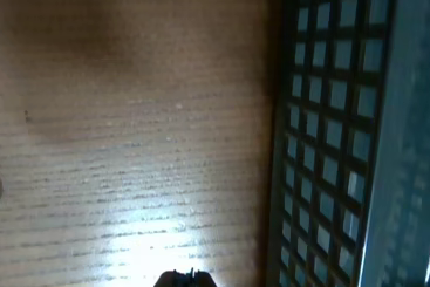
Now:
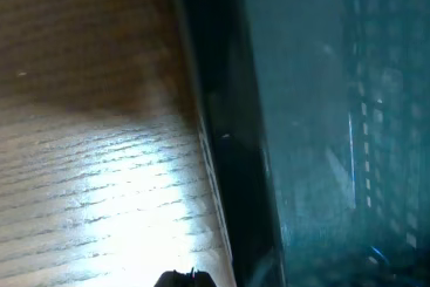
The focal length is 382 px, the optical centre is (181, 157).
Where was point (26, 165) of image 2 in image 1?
[161, 176]
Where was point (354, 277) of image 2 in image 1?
out of view
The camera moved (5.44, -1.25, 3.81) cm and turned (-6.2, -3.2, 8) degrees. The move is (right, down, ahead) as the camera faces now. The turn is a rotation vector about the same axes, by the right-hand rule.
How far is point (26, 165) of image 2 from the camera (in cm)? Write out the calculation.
Same point in image 1: (161, 176)
Lens distortion: small
Without the rotation = (161, 176) rotated by (6.2, 3.2, -8) degrees = (182, 136)
Shift in x = 182 - 26 = 156 px
Pixels from centre = 182 - 181 = 1 px
Depth = (focal length * move right - pixels from centre * move ahead) / shift = (382 * 5.44 - 1 * 3.81) / 156 = (2078.08 - 3.81) / 156 = 2074.27 / 156 = 13.3 cm
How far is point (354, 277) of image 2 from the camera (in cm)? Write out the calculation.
Same point in image 1: out of view, so can't triangulate
Depth ≈ 17.2 cm
